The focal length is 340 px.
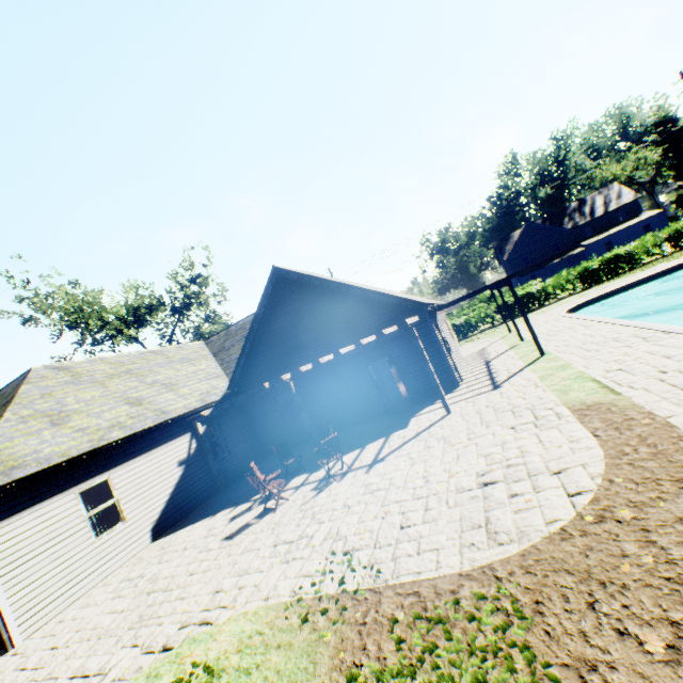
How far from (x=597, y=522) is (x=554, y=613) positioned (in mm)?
1351

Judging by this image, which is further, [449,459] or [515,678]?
[449,459]

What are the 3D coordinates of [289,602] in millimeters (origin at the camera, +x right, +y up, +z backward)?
(-754, -3799, -4973)

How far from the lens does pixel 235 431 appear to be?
1593cm

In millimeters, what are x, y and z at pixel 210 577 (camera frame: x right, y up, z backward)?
(-2600, -4702, -6793)

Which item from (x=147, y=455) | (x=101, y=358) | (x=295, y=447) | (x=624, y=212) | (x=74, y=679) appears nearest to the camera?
(x=74, y=679)

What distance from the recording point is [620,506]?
404 centimetres

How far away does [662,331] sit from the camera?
9391mm

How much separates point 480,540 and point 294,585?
2.96 meters

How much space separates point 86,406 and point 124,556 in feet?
17.9

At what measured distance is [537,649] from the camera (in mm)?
2916

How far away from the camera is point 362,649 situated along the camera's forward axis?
3.67 meters

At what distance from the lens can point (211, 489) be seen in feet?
44.5

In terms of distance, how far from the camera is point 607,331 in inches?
468

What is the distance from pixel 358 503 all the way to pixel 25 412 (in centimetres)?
1154

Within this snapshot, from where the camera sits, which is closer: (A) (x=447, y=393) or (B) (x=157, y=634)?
(B) (x=157, y=634)

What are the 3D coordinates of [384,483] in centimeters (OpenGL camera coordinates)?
(96, -315, -756)

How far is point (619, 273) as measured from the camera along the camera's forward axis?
26.2 metres

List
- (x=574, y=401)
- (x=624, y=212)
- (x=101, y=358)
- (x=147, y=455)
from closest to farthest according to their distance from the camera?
(x=574, y=401)
(x=147, y=455)
(x=101, y=358)
(x=624, y=212)

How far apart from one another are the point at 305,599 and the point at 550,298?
3047cm

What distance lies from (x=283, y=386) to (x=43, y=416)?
28.2 feet

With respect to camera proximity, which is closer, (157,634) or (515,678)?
(515,678)

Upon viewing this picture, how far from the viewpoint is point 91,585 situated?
30.0ft
